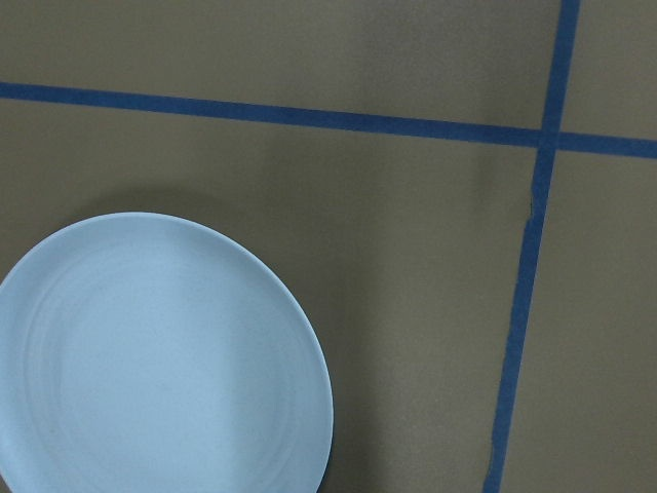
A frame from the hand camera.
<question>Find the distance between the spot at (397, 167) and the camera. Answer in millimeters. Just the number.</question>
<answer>277</answer>
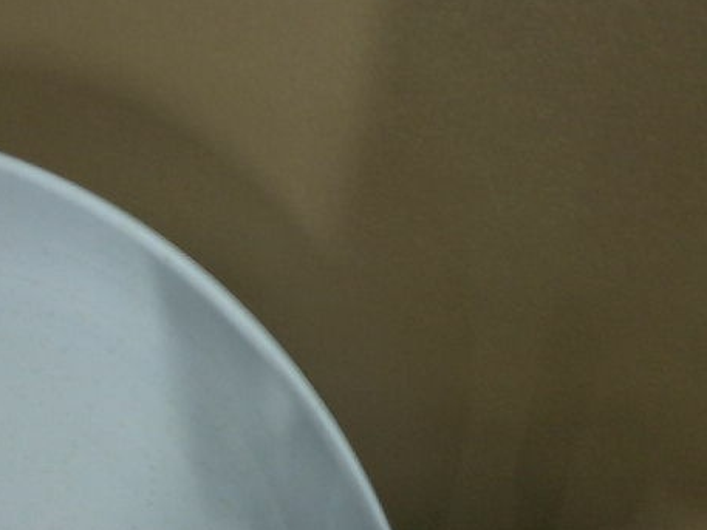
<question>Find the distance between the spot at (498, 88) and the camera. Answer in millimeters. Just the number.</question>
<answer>143</answer>
